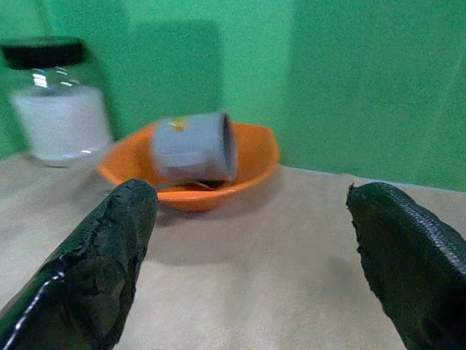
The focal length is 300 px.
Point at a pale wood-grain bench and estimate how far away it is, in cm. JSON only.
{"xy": [247, 292], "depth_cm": 23.0}
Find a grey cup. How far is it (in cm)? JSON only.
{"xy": [191, 148], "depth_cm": 30.1}
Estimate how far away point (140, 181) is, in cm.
9.2
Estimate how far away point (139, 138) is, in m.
0.356
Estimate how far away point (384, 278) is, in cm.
7.9
